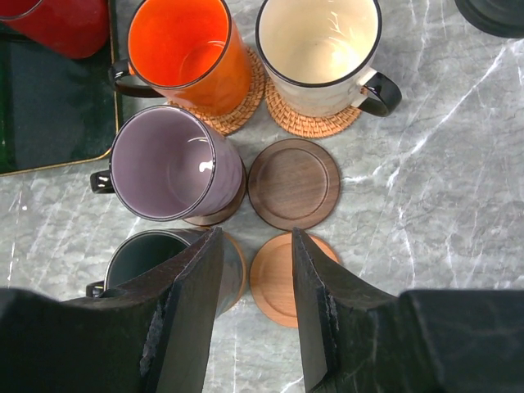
width of the brown coaster at x=293, y=180 in scene:
88mm
more remote of the orange cup and the tray:
the tray
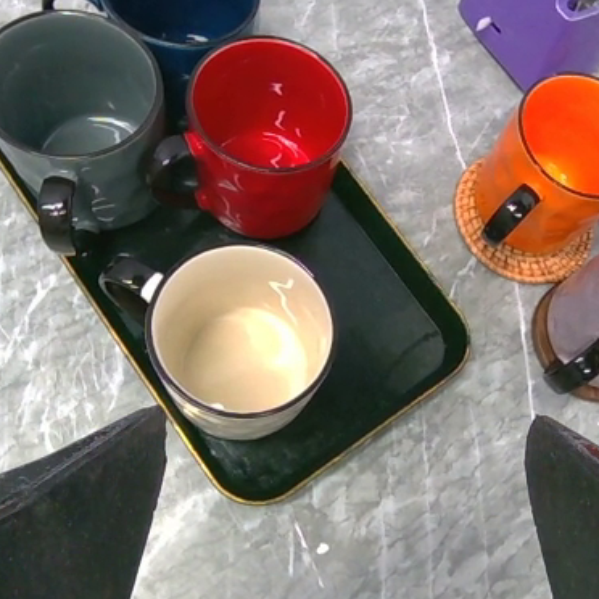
more remote of the woven coaster at x=527, y=268 and the dark grey-green cup at x=66, y=86:
the woven coaster
